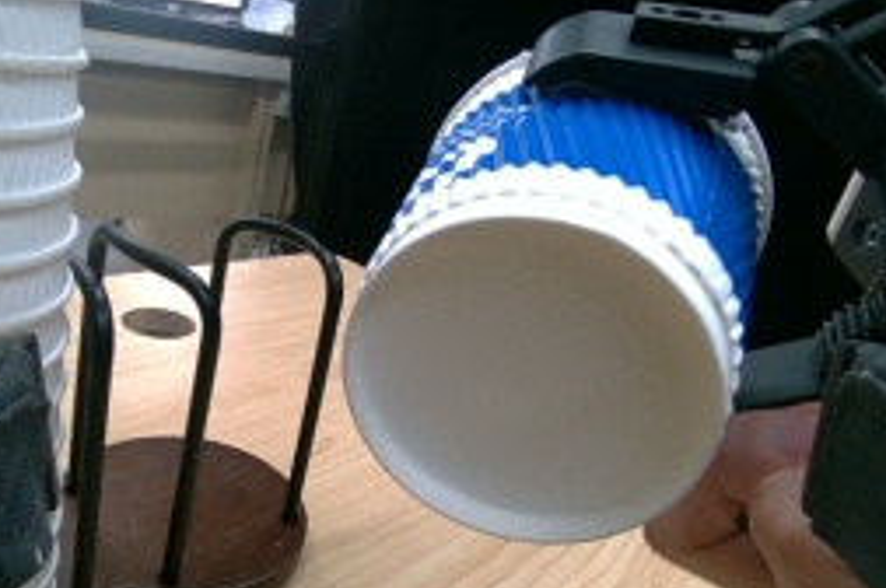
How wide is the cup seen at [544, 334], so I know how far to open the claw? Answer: About 50 mm, judging by the image.
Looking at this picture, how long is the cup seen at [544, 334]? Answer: It's 73 mm long.
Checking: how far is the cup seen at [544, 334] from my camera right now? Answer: Its depth is about 103 mm.
